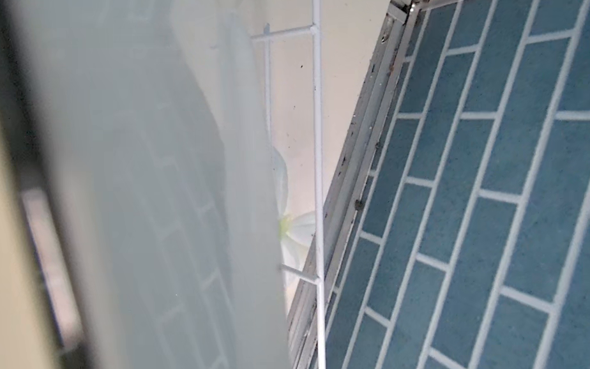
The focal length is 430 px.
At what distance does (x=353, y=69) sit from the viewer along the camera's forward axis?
40.7 cm

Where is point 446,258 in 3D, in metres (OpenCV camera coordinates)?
(0.124, 0.057, 0.384)

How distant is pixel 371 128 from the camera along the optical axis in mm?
467

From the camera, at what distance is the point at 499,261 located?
0.346m

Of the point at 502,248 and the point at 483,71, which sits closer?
the point at 502,248

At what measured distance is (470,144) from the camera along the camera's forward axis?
39.8 cm

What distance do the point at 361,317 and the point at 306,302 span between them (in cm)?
5.6

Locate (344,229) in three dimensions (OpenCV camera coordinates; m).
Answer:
(0.051, 0.045, 0.484)

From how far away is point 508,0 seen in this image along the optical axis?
41.1cm

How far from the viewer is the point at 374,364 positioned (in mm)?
412

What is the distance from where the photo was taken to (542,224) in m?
0.330

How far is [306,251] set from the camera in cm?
40.8

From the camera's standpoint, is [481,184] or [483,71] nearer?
[481,184]

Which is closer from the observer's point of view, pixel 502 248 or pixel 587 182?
pixel 587 182

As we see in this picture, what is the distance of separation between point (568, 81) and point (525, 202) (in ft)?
0.297

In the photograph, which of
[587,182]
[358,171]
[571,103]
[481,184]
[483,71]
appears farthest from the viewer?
[358,171]

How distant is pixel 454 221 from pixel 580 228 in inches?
3.67

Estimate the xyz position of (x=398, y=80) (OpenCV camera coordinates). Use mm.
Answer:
(112, -110, 495)

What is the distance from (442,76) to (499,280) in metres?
0.198

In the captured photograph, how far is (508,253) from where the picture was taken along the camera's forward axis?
0.343 metres

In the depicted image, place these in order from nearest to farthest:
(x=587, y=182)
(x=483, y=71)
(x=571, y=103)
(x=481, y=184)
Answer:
(x=587, y=182), (x=571, y=103), (x=481, y=184), (x=483, y=71)

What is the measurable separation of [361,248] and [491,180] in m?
0.149

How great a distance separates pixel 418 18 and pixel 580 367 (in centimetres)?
34.4
